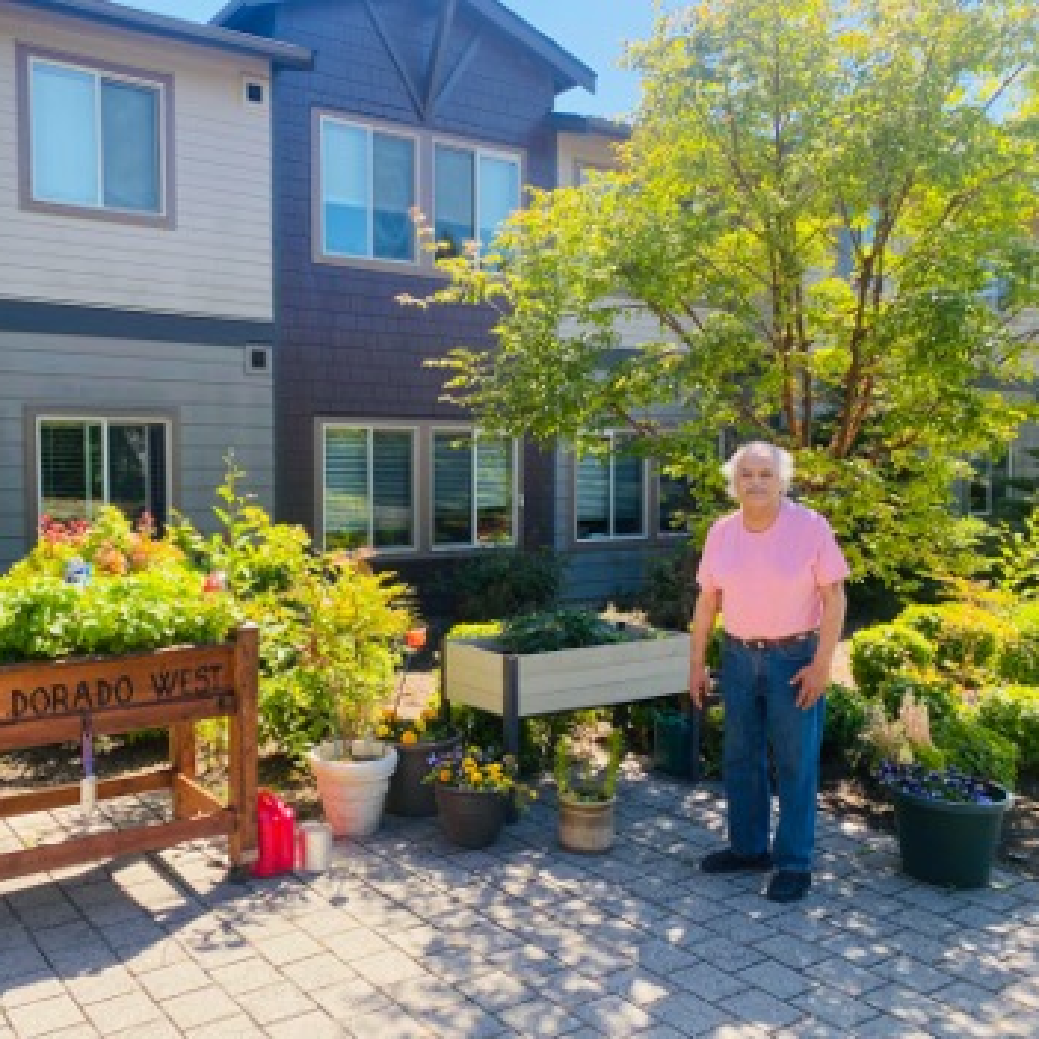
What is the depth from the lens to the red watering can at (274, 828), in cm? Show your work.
Opposite edges: (271, 791), (266, 878)
True size across the view ~ 38.2 cm
Apparent size = sqrt((271 - 266)**2 + (878 - 791)**2) = 87 px
Focal length ~ 1010 px
Distance from the camera = focal length * true size / apparent size = 1010 * 38.2 / 87 = 443.5 cm
